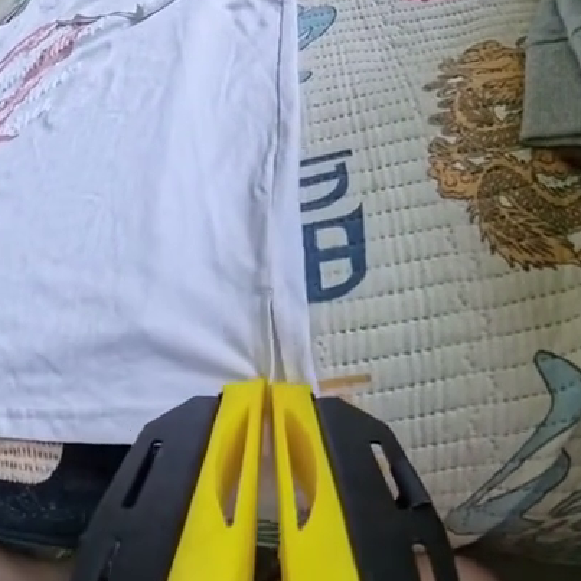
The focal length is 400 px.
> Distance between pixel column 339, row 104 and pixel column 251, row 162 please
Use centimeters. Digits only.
7.3
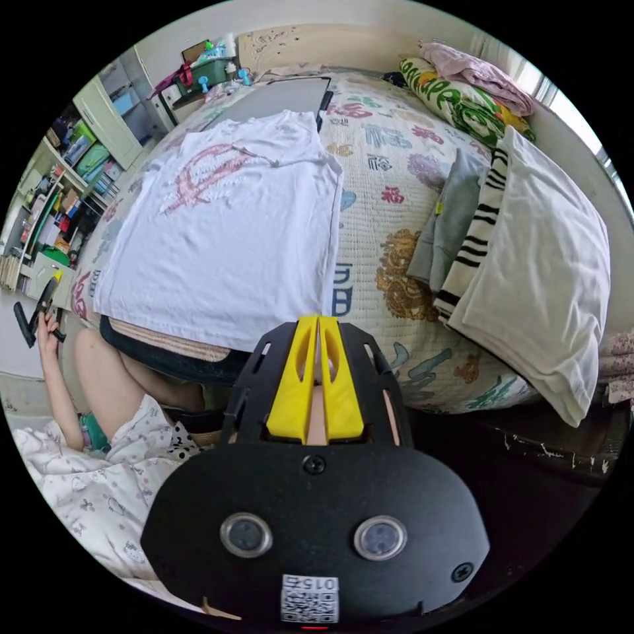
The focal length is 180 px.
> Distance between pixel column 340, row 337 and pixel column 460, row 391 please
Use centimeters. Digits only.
38.3
